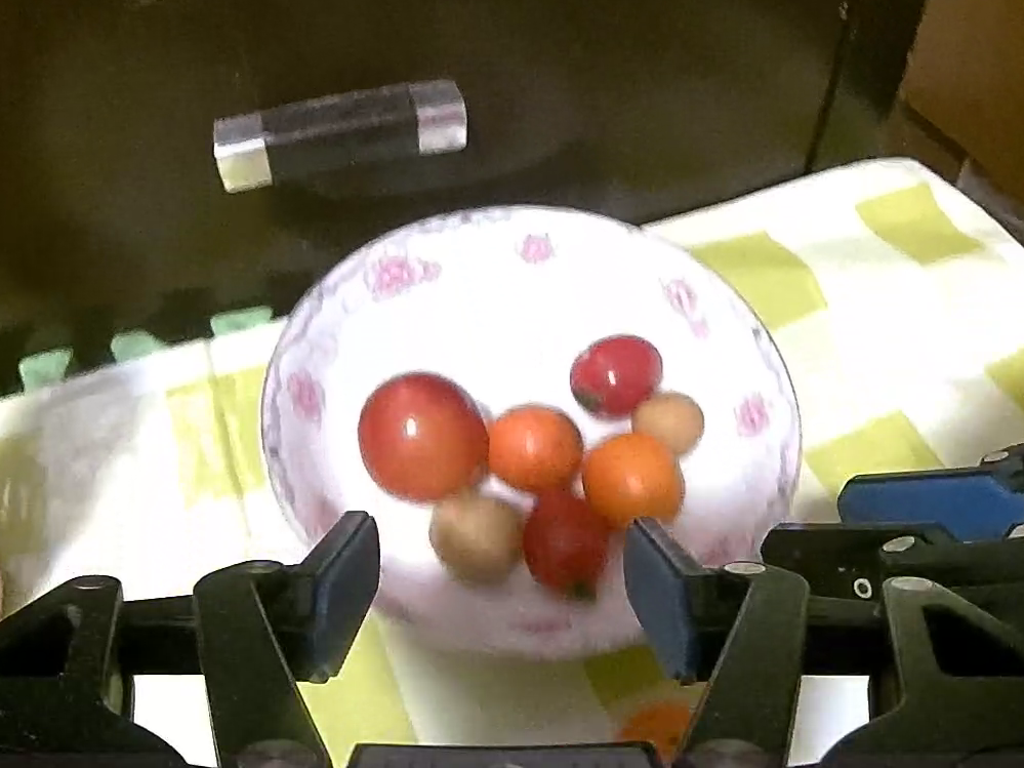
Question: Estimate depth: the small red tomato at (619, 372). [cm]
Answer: About 26.8cm.

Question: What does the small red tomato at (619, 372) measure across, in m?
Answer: About 0.033m.

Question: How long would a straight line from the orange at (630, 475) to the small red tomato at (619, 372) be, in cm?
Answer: About 4.3cm.

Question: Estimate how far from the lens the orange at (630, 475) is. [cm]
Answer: About 23.9cm.

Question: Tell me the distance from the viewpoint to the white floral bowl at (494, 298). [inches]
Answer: About 12.4in.

